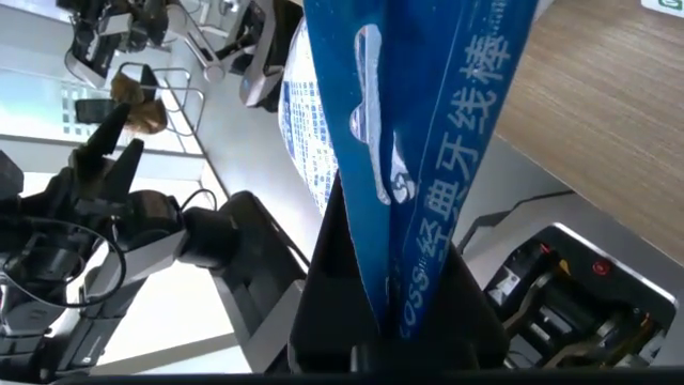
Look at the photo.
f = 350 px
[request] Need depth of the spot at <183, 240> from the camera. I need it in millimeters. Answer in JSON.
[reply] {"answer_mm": 491}
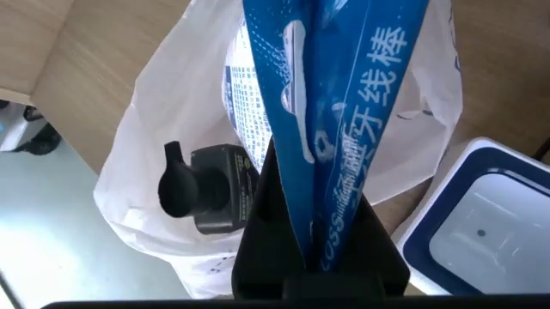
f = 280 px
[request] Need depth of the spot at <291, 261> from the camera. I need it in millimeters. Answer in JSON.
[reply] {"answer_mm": 72}
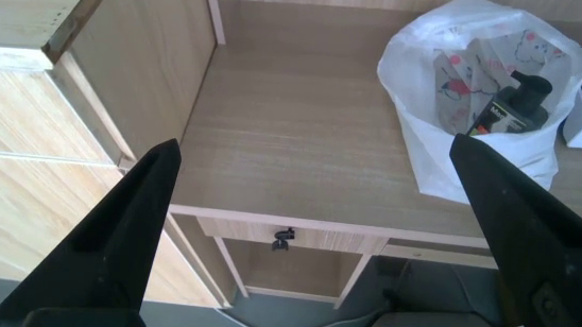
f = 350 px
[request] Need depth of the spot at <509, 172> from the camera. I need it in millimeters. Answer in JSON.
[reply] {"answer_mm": 103}
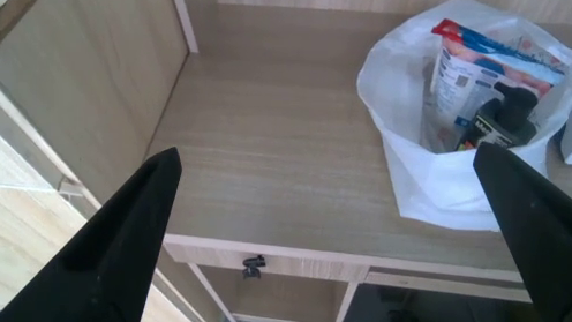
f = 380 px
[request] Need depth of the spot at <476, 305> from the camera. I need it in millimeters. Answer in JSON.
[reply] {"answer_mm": 1049}
